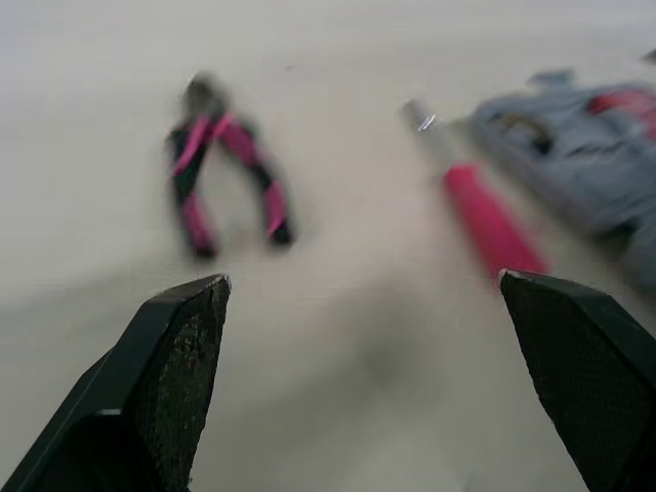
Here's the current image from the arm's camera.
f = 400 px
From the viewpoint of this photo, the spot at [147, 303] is 3.0 inches away.
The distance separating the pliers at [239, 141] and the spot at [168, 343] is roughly 6.3 inches.
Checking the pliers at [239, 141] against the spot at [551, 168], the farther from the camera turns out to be the spot at [551, 168].
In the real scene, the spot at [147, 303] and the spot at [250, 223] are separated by 4.3 inches, point to point.
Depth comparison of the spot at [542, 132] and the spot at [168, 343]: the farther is the spot at [542, 132].
